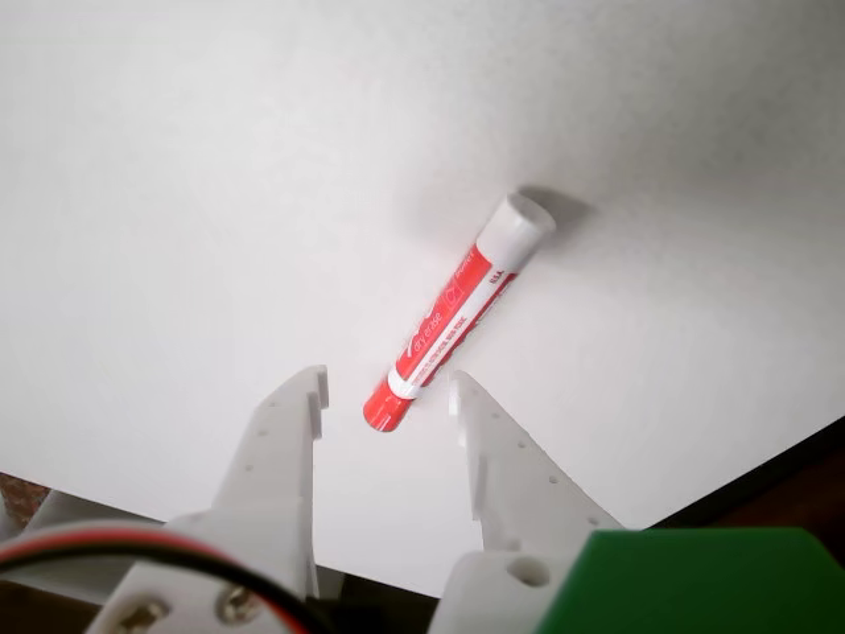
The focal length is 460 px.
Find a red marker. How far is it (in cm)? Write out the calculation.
Location: (457, 312)
Opposite edges: (436, 300), (472, 329)
Size in the image = √((472 − 436)² + (329 − 300)²) = 46 px
Physical size ≈ 1.7 cm
Distance = focal length × physical size ÷ size in the image = 460 × 1.7 ÷ 46 = 17.0 cm
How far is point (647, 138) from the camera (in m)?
0.138
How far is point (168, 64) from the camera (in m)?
0.134
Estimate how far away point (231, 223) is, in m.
0.168
